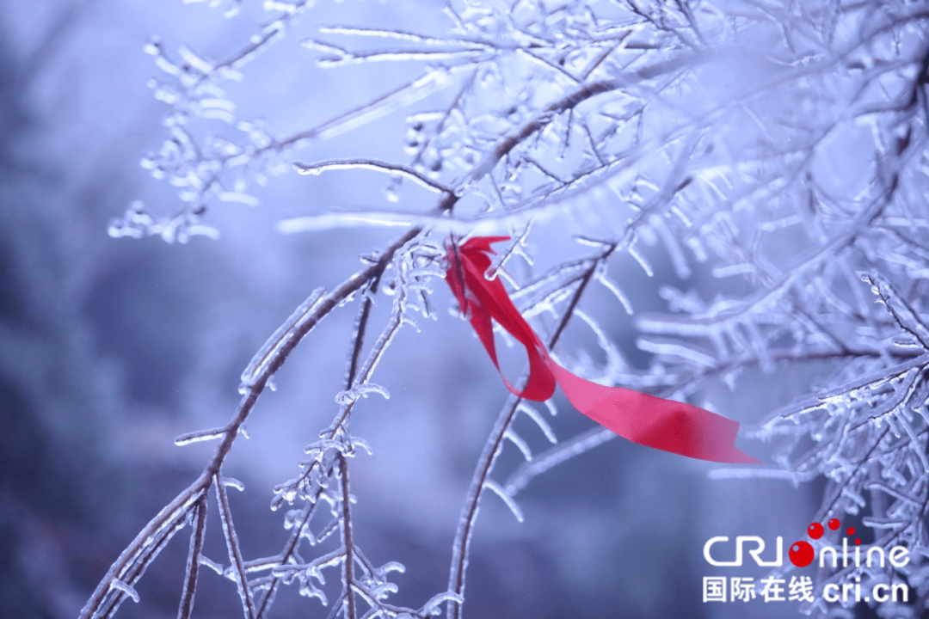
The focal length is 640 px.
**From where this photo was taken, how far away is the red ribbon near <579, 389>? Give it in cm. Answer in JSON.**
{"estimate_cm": 31.9}

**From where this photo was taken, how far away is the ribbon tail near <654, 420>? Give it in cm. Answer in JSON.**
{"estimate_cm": 31.4}

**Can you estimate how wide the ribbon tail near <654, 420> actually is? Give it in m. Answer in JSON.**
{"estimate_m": 0.025}

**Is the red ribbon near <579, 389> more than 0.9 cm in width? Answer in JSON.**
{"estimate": true}

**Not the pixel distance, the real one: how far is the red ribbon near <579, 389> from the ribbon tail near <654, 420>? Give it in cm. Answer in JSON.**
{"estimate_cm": 3.9}

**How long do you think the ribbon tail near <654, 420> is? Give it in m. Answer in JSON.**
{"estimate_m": 0.108}

